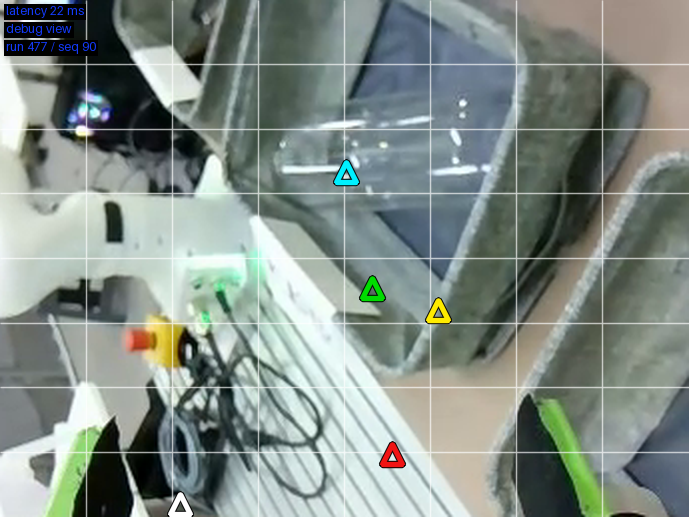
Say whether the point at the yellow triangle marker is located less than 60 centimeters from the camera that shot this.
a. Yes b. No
a. Yes
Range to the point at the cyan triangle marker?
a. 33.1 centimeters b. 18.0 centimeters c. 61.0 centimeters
c. 61.0 centimeters
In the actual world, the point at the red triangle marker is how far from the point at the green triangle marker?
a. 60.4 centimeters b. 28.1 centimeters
b. 28.1 centimeters
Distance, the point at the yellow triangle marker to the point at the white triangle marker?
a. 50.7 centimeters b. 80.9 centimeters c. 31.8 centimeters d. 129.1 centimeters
b. 80.9 centimeters
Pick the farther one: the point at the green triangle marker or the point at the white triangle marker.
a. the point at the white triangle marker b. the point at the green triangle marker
a. the point at the white triangle marker
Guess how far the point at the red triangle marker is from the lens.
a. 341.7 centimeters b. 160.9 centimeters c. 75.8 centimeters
c. 75.8 centimeters
